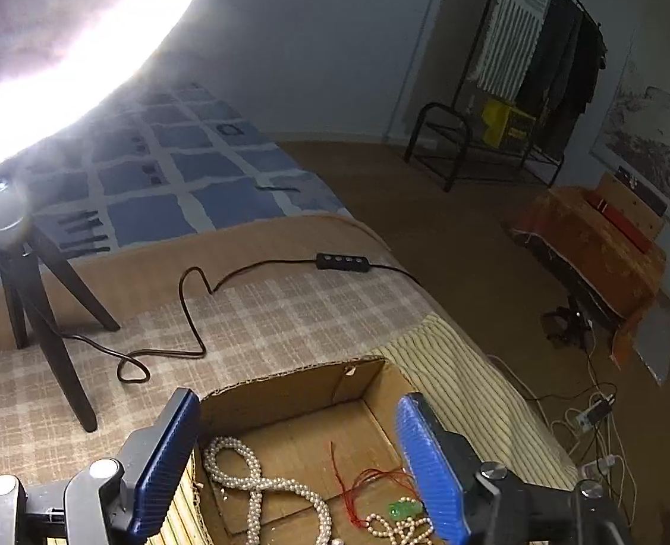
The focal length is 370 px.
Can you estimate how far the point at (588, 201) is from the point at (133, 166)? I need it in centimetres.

190.3 cm

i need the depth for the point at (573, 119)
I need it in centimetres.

192.3 cm

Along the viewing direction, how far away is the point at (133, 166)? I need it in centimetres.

59.8 cm

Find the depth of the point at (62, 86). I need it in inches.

5.3 in

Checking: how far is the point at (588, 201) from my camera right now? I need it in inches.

59.5 in

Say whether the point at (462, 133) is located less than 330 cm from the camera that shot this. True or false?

True

